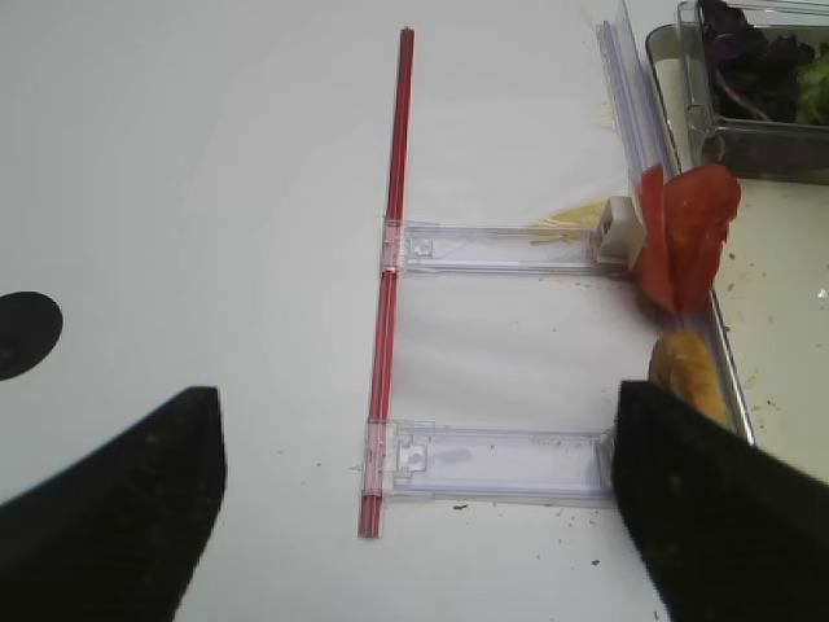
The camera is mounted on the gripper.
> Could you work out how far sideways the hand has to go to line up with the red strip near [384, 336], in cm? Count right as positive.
-1.6
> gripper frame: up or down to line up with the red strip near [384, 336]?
down
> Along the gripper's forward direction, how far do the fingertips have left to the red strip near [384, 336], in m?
0.209
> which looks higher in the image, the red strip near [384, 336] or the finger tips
the red strip near [384, 336]
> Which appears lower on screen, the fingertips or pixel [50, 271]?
the fingertips
